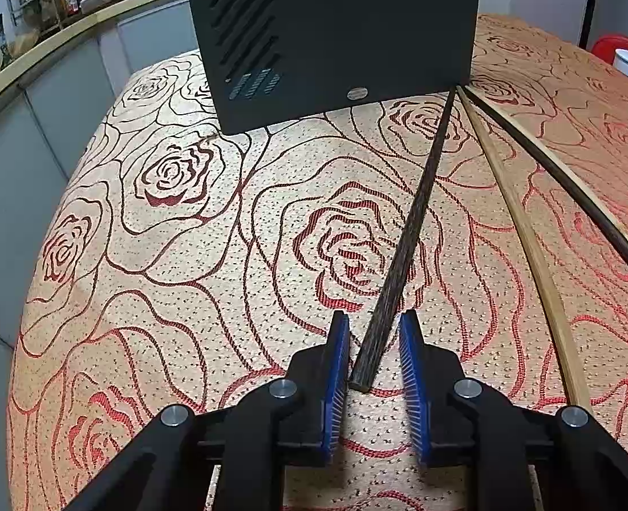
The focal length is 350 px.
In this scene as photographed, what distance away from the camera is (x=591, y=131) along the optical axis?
201mm

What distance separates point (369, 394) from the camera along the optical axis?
116 millimetres

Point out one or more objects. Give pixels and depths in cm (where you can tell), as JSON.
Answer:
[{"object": "long bamboo chopstick", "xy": [519, 224], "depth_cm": 15.3}, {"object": "dark speckled chopstick", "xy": [411, 224], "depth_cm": 16.2}, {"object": "dark brown chopstick", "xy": [583, 200], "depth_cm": 15.6}, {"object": "black utensil holder", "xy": [360, 29], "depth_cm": 20.1}, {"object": "rose-patterned tablecloth", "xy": [171, 258], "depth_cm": 17.1}, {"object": "kitchen counter", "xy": [57, 43]}]

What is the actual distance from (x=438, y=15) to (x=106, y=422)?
0.311m

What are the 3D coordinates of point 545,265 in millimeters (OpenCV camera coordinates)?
(104, 6, 135)

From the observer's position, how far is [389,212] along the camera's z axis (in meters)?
0.171

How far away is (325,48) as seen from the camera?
0.208 metres

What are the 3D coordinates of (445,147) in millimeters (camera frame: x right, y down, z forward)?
(81, -67, 200)

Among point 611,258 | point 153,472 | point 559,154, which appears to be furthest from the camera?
point 559,154

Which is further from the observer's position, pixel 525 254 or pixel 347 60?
pixel 347 60

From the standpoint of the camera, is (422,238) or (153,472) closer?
(153,472)

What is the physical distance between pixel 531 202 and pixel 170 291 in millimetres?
190

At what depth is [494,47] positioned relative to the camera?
32.9cm

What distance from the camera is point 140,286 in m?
0.162

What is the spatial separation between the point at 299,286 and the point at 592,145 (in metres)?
0.232

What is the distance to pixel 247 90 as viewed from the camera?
8.69 inches

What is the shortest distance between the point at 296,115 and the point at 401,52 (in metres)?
0.091

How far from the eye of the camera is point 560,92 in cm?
24.6
